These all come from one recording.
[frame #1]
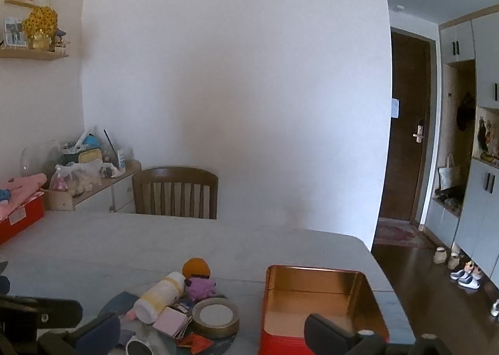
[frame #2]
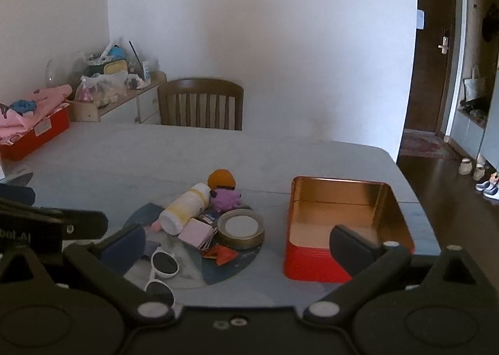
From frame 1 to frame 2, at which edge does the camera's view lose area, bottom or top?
top

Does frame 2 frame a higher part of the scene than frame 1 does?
no

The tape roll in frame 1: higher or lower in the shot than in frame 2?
lower

